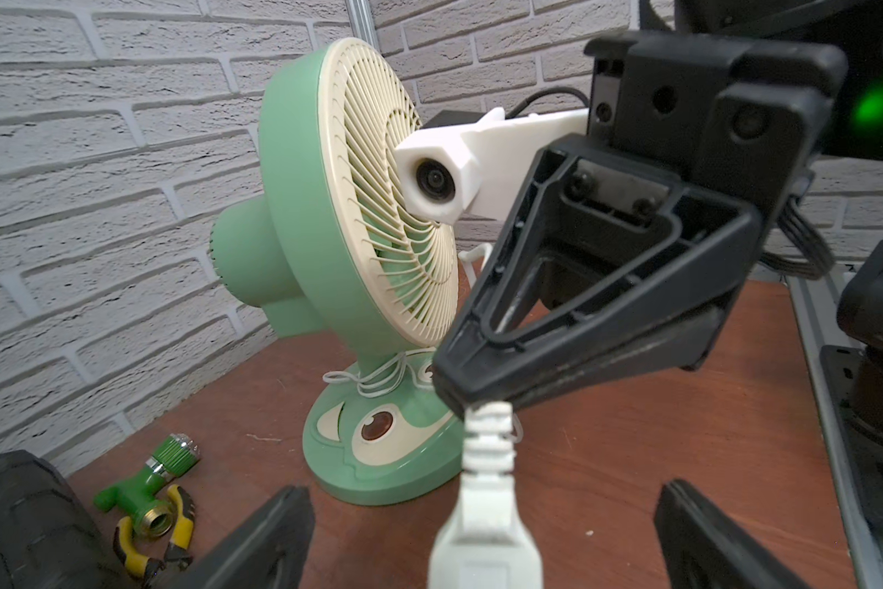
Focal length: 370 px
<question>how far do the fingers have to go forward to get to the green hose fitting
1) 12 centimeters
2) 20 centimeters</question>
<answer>2) 20 centimeters</answer>
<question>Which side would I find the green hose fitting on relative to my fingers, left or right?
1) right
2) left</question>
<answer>2) left</answer>
